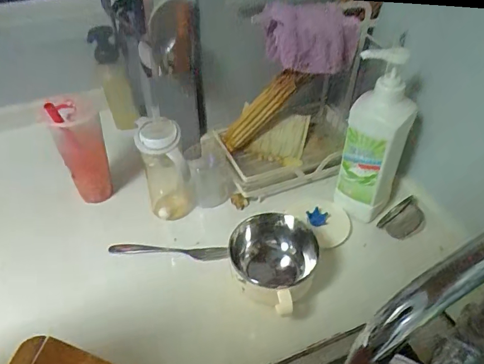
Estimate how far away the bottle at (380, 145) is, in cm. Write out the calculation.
Endpoints: (397, 47), (363, 222)
Physical size ≈ 26.9 cm
Apparent size = √((397 − 363)² + (222 − 47)²) = 178 px
Focal length ≈ 420 px
Depth = focal length × physical size / apparent size = 420 × 26.9 / 178 = 63.5 cm
